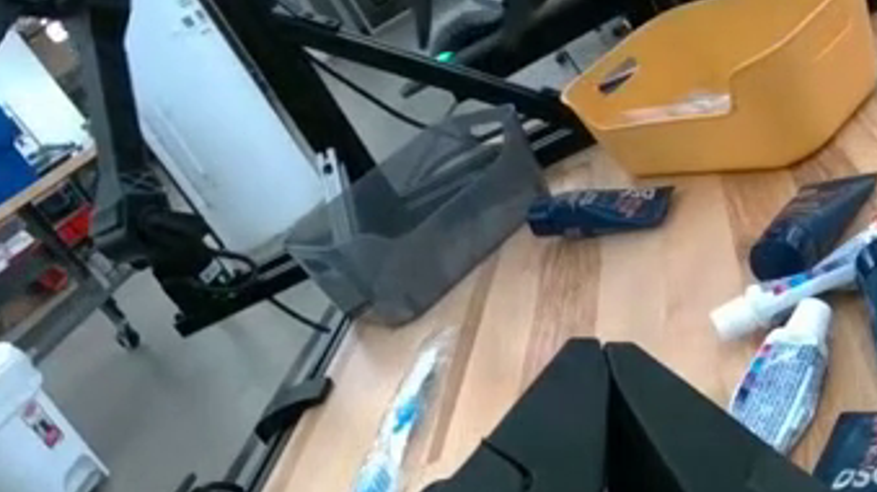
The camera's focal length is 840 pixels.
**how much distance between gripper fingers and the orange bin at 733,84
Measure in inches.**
16 inches

